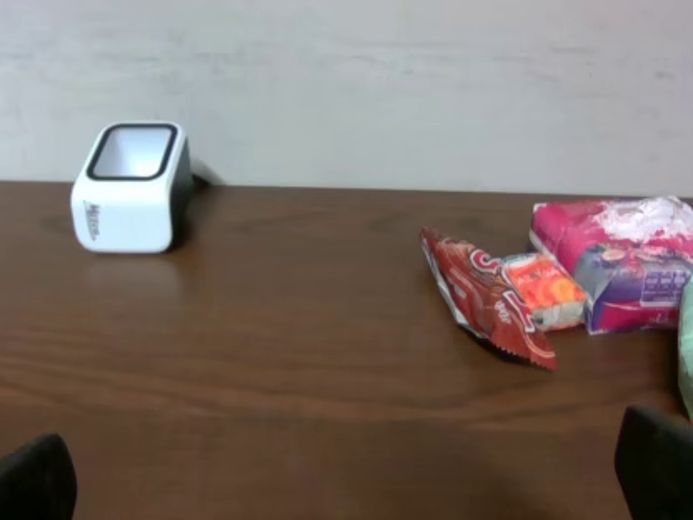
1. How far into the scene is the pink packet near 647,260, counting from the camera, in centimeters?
The pink packet near 647,260 sits about 37.7cm away.
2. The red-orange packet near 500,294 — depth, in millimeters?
Around 370mm.
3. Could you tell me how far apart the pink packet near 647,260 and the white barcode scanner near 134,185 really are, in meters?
The distance is about 0.399m.
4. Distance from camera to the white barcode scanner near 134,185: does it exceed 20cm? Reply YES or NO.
YES
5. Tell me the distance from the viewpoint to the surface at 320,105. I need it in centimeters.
Maybe 56.1cm.
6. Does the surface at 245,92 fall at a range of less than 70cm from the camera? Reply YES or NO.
YES
